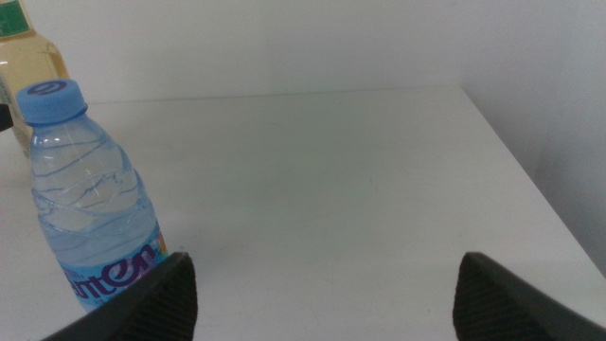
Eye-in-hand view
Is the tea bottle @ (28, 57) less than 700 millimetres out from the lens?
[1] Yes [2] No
1
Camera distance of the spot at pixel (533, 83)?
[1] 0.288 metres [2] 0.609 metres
2
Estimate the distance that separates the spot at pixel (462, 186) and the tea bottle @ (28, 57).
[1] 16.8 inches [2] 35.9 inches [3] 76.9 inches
1
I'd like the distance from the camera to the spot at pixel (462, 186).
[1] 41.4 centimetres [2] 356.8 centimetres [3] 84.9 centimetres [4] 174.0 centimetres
1
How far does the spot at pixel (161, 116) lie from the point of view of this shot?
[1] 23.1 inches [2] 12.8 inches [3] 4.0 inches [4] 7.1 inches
1
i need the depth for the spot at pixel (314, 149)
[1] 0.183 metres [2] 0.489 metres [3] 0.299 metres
2
